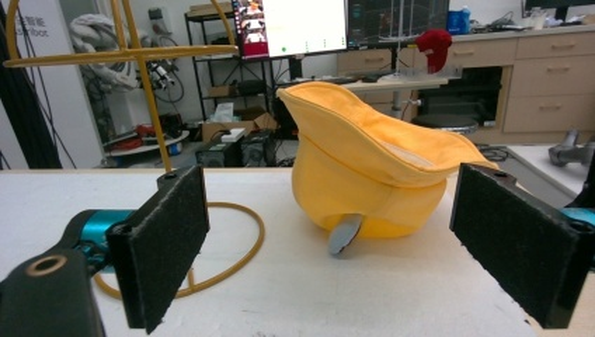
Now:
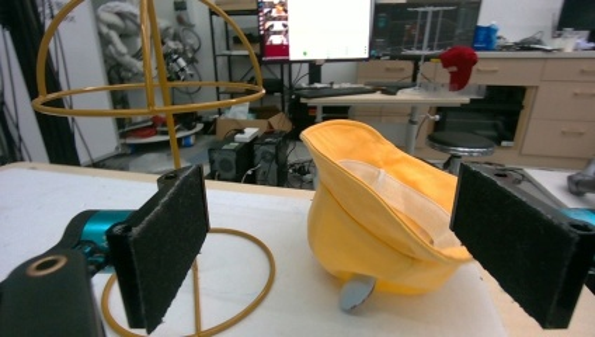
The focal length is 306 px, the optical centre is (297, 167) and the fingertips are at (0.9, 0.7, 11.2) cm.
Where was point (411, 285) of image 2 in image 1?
[395, 220]
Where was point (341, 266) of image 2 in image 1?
[326, 211]
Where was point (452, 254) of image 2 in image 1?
[434, 167]
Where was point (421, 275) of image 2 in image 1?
[402, 204]
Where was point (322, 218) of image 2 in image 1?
[303, 166]
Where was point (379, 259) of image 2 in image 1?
[360, 192]
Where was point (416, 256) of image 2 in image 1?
[395, 182]
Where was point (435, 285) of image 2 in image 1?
[419, 222]
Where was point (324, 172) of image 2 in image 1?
[301, 115]
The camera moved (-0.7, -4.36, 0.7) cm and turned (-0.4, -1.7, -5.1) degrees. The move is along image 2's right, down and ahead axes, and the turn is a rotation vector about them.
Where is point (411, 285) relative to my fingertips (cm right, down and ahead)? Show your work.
Same point in image 1: (395, 220)
Lens distortion: small
With the camera's turn undone = (395, 220) rotated by (0.4, 1.7, 5.1) degrees = (400, 227)
Shift in y = 227 - 285 = -58 px
Pixels from centre = 227 - 167 = 60 px
Depth = (focal length * move down - pixels from centre * move ahead) / shift = (306 * (-4.36) - 60 * 0.7) / (-58) = (-1334.16 - 42) / (-58) = -1376.16 / (-58) = 23.7 cm
Right of the camera = (x - centre x) * depth / focal length = (411 - 297) * 23.7 / 306 = 8.8 cm
Down from the camera = (y - centre y) * depth / focal length = (285 - 167) * 23.7 / 306 = 9.1 cm
Offset = (right, down, depth) - fingertips = (8.8, 9.1, 23.7) - (0.9, 0.7, 11.2) = (7.9, 8.4, 12.5) cm
Is that point where the fingertips would close? no
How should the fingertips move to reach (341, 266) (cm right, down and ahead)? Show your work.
Same point in image 1: (326, 211)
Lens distortion: small
With the camera's turn undone = (326, 211) rotated by (0.4, 1.7, 5.1) degrees = (331, 212)
Shift in y = 212 - 266 = -54 px
Pixels from centre = 212 - 167 = 45 px
Depth = (focal length * move down - pixels from centre * move ahead) / shift = (306 * (-4.36) - 45 * 0.7) / (-54) = (-1334.16 - 31.5) / (-54) = -1365.66 / (-54) = 25.3 cm
Right of the camera = (x - centre x) * depth / focal length = (341 - 297) * 25.3 / 306 = 3.6 cm
Down from the camera = (y - centre y) * depth / focal length = (266 - 167) * 25.3 / 306 = 8.2 cm
Offset = (right, down, depth) - fingertips = (3.6, 8.2, 25.3) - (0.9, 0.7, 11.2) = (2.7, 7.5, 14.1) cm
Is that point where the fingertips would close? no
